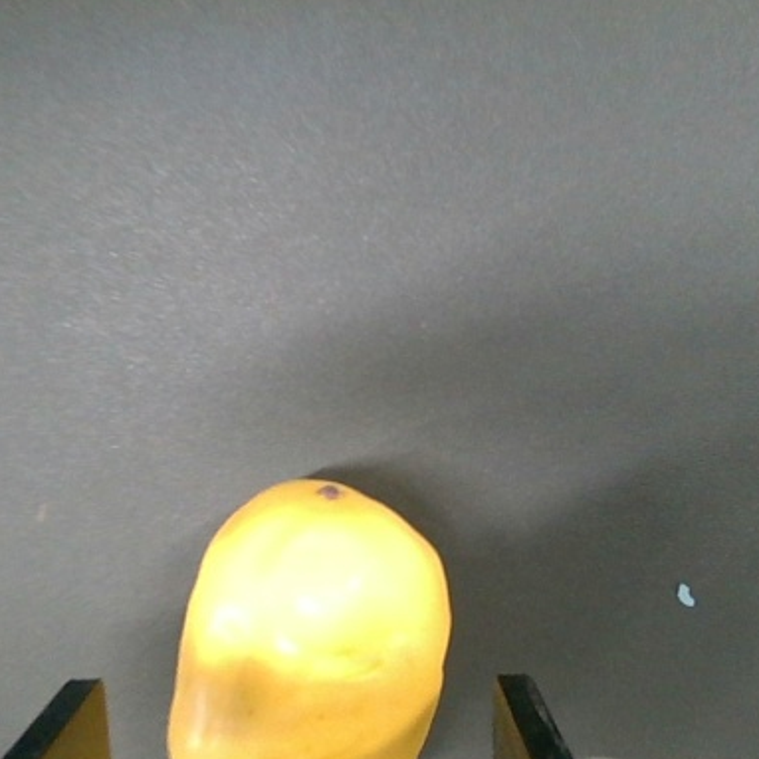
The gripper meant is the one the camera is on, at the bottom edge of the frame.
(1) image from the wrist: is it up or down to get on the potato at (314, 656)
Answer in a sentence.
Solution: Go up to aim at the potato at (314, 656).
